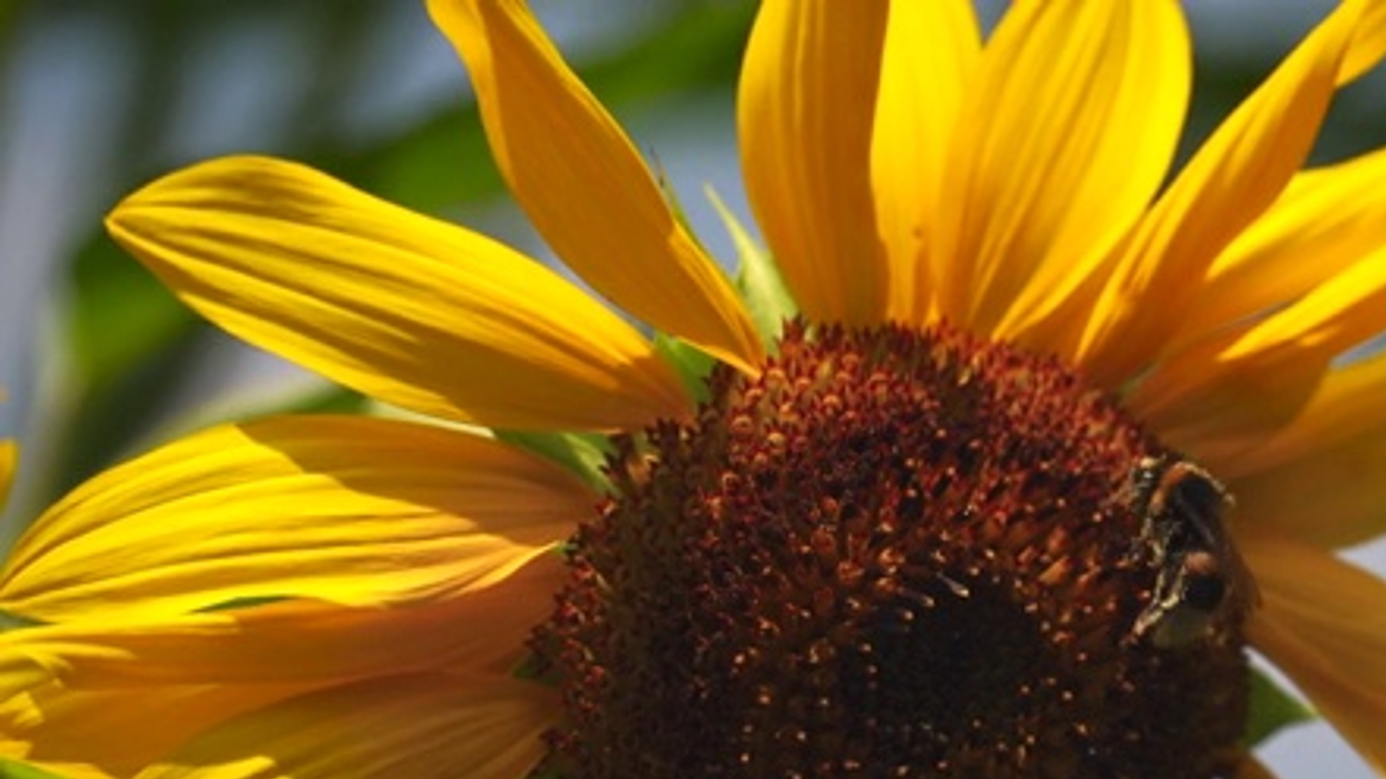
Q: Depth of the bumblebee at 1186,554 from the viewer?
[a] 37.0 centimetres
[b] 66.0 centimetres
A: a
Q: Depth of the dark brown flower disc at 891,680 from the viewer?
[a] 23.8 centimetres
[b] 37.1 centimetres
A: b
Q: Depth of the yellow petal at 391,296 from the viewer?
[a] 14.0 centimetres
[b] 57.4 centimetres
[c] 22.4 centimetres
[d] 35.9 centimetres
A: d
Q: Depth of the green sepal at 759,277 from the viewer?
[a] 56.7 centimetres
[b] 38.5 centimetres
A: b
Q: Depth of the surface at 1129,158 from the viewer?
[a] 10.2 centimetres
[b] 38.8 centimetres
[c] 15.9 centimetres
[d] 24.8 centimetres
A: b
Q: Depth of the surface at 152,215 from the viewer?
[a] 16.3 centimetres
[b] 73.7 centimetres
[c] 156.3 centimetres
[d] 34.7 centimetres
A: d
